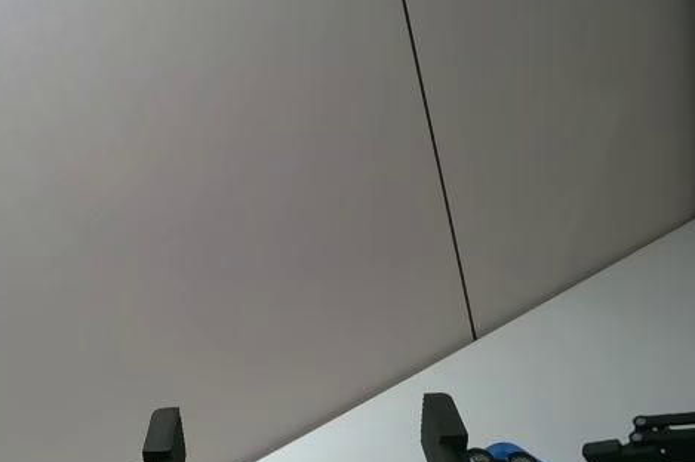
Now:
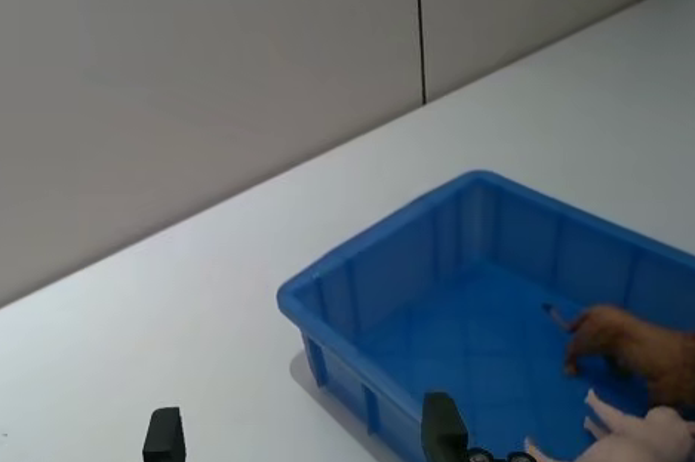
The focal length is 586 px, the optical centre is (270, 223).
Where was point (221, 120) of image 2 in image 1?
[283, 371]
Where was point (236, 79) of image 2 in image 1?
[295, 336]
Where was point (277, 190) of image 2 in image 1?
[336, 431]
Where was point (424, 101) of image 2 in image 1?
[474, 336]
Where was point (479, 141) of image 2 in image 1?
[523, 383]
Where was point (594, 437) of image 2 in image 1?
out of view
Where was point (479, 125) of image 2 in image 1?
[524, 364]
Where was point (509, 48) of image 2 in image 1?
[552, 280]
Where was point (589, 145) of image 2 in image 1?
[630, 392]
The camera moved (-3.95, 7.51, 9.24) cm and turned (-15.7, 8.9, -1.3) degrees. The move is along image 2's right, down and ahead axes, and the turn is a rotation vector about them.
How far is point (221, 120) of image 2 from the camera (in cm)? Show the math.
In image 1: (283, 371)
Lens distortion: small
With the camera's turn undone = (283, 371) rotated by (15.7, -8.9, 1.3) degrees = (190, 207)
Parallax in y = 207 - 120 = 87 px
Pixels from centre = 207 - 223 = -16 px
Depth = (focal length · move down - pixels from centre · move ahead) / parallax = (586 · 7.51 - (-16) · 9.24) / 87 = (4400.86 - (-147.84)) / 87 = 4548.7 / 87 = 52.3 cm
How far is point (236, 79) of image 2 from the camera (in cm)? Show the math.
In image 1: (295, 336)
Lens distortion: small
With the camera's turn undone = (295, 336) rotated by (15.7, -8.9, 1.3) degrees = (203, 173)
Parallax in y = 173 - 79 = 94 px
Pixels from centre = 173 - 223 = -50 px
Depth = (focal length · move down - pixels from centre · move ahead) / parallax = (586 · 7.51 - (-50) · 9.24) / 94 = (4400.86 - (-462)) / 94 = 4862.86 / 94 = 51.7 cm
